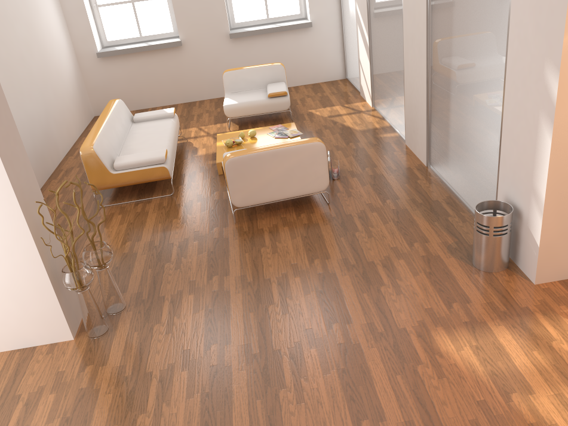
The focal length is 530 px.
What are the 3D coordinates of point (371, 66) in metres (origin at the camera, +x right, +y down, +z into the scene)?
(1.18, -1.98, 7.15)

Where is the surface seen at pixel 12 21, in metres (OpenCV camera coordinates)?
(-3.17, -2.24, 6.26)

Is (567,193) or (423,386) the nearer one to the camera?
(423,386)

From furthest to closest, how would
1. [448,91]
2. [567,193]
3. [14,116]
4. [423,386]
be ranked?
[14,116] → [448,91] → [567,193] → [423,386]

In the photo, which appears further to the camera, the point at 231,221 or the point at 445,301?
the point at 231,221

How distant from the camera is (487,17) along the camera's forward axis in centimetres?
367

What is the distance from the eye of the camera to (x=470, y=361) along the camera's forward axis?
301 centimetres

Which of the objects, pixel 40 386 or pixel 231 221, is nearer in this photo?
pixel 40 386

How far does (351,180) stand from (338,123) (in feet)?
6.03

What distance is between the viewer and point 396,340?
10.6ft

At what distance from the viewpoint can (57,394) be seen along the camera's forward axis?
3208mm

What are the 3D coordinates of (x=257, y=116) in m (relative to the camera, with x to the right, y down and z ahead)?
(-0.38, -1.41, 7.76)

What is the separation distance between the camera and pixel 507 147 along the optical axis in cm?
362

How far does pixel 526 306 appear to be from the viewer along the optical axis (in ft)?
11.0

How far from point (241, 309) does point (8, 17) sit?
15.7ft

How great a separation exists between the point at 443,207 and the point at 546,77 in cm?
178

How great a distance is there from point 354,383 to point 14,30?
575cm

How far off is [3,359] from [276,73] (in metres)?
5.36

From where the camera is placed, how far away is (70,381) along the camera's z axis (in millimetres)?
3290

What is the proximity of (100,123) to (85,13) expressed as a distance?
10.4 feet

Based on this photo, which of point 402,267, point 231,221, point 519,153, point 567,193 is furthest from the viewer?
point 231,221

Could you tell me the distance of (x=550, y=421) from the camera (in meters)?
2.59

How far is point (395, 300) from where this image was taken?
3587mm
